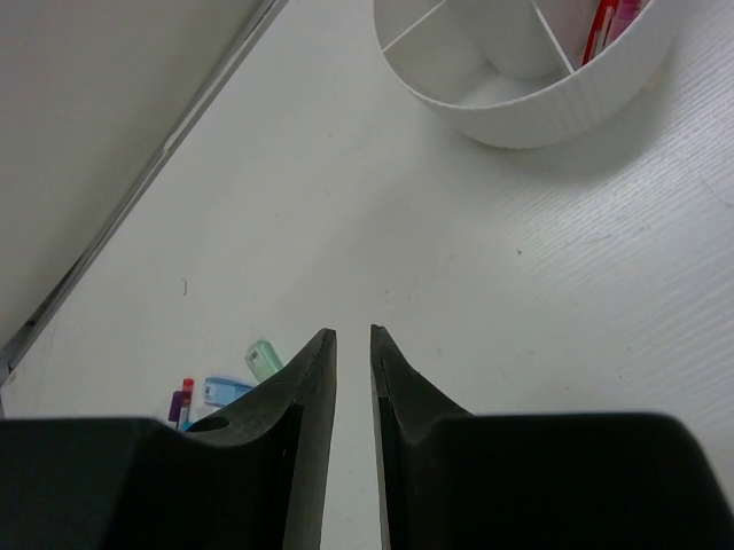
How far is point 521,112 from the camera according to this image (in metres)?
0.212

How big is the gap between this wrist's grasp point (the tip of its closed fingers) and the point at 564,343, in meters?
0.177

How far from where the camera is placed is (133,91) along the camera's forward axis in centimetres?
48.0

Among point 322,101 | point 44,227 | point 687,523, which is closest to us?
point 687,523

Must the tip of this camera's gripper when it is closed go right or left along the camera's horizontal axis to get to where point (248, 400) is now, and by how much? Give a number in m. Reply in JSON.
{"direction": "left", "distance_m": 0.018}

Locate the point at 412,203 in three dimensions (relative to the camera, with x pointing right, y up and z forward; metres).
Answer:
(0.032, 0.055, 0.336)

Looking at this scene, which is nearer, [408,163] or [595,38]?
[595,38]

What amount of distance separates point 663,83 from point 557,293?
0.132m

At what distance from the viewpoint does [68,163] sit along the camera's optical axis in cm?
51.0

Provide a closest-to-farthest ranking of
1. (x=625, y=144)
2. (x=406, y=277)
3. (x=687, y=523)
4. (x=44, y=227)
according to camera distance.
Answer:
1. (x=687, y=523)
2. (x=625, y=144)
3. (x=406, y=277)
4. (x=44, y=227)

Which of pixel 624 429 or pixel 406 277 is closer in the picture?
pixel 624 429

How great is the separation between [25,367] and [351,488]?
2.043 ft

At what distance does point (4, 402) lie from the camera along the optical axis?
732mm

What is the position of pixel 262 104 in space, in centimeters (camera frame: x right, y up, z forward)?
(-10.3, 16.6, 43.3)

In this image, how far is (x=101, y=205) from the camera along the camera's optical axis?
1.916 feet

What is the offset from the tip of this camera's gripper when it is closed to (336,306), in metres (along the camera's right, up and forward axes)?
(-0.021, -0.004, 0.221)

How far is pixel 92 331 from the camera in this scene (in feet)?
1.927

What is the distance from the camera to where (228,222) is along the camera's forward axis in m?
0.449

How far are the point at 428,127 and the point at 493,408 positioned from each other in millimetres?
203

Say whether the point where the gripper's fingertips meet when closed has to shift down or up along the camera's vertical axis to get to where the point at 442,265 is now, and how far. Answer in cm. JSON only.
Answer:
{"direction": "up", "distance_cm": 2.8}

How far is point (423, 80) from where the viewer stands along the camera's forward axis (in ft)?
0.889

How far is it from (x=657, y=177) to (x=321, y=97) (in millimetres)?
265

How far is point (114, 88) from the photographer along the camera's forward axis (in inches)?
18.41

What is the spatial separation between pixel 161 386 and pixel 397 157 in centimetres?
36.1

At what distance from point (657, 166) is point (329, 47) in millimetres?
276

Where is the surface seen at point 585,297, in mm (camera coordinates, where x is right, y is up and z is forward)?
(129, -11, 269)

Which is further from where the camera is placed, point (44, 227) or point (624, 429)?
point (44, 227)
